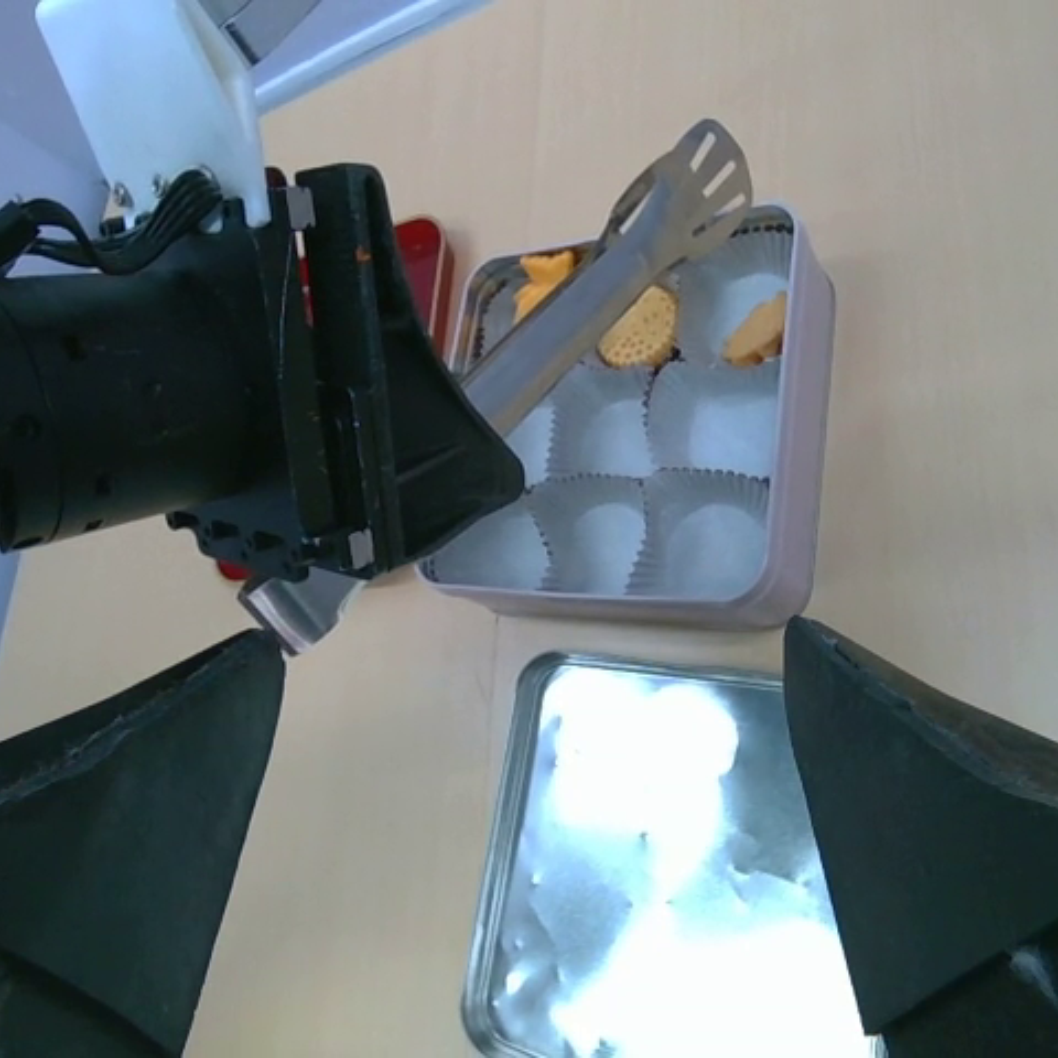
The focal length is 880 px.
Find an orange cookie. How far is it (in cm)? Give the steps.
Pixel: (640, 340)
Edges: (619, 367), (676, 303)
Size in the image = √((676 − 619)² + (367 − 303)²) = 86 px
Physical size ≈ 4.3 cm
Distance = focal length × physical size / size in the image = 880 × 4.3 / 86 = 44.0 cm
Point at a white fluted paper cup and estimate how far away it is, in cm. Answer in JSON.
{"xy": [704, 549], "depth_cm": 40.3}
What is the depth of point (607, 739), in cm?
41.0
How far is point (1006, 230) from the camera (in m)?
0.382
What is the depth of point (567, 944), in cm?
39.2
